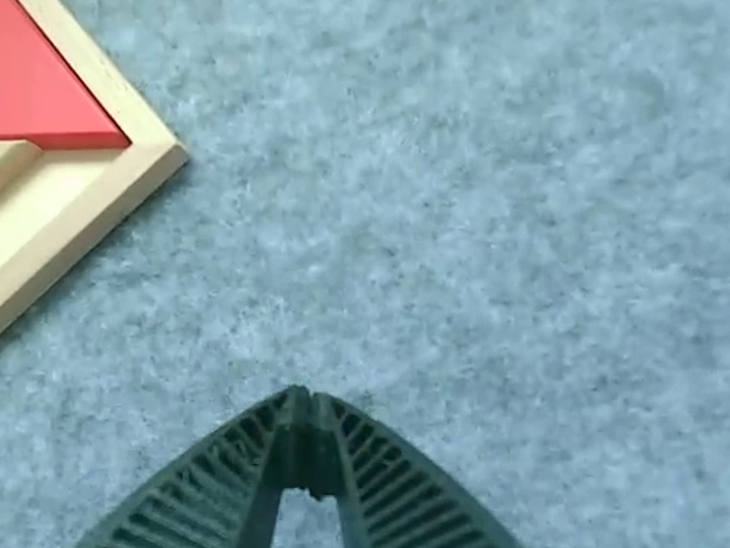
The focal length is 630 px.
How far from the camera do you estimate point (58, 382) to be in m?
0.165

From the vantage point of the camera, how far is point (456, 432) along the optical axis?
0.459 feet

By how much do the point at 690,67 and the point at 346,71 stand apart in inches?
3.26

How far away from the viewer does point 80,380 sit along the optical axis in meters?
0.164

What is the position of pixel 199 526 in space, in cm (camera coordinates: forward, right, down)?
(8.8, -2.3, 3.5)

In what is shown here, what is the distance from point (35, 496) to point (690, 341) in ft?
0.525

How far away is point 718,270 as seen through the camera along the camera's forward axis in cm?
13.7

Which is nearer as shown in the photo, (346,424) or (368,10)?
(346,424)

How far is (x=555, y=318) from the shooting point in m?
0.142

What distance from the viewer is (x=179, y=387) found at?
0.157m

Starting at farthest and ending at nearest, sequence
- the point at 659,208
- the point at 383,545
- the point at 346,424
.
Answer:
1. the point at 659,208
2. the point at 346,424
3. the point at 383,545

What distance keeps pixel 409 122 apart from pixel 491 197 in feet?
0.097

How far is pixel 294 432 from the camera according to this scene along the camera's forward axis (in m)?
0.112

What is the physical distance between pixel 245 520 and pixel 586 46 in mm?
132

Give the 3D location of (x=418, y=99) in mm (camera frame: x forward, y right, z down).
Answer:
(162, 14, -44)

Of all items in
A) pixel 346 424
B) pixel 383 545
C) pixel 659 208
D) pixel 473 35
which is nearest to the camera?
pixel 383 545

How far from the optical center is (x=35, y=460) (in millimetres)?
161

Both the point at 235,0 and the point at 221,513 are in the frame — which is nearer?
the point at 221,513

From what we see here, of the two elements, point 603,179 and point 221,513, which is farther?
point 603,179

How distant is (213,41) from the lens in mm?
182

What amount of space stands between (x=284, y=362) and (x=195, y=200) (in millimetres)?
52

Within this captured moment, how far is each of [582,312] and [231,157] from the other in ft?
0.321

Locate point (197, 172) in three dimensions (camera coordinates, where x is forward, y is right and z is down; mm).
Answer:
(172, -46, -28)
